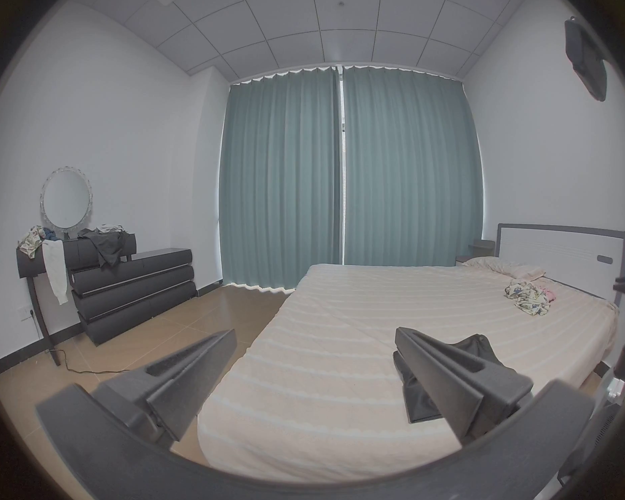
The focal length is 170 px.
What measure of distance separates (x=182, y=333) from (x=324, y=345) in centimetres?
121.9

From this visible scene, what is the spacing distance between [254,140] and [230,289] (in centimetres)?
190.2

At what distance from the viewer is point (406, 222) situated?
69.48 inches

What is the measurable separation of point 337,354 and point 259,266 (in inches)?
71.44

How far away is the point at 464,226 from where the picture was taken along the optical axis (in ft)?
5.502

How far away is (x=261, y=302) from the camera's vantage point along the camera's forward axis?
1801mm

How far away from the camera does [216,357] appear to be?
0.064 m

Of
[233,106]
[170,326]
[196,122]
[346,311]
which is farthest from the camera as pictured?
[233,106]

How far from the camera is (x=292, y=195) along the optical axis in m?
1.913

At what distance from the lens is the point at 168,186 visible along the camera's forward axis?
160.8 cm

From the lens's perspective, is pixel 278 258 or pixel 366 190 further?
pixel 278 258

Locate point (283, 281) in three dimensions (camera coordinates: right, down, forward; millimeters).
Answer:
(-358, 385, 2102)

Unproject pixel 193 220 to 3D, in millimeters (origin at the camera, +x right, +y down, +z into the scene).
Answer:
(-1306, -324, 1680)

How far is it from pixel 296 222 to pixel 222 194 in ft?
3.441

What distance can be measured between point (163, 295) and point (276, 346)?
5.098 ft

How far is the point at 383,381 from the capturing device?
1.105ft

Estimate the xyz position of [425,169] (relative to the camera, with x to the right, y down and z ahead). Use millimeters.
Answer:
(1273, -905, 1643)

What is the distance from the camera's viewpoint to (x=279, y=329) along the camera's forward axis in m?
0.574

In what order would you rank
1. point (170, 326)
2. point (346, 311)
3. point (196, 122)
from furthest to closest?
point (196, 122)
point (170, 326)
point (346, 311)

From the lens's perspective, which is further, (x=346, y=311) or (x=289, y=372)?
(x=346, y=311)

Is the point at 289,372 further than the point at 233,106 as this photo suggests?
No

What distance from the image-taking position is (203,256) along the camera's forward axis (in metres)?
1.840

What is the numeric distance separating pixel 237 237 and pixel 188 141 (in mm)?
1310
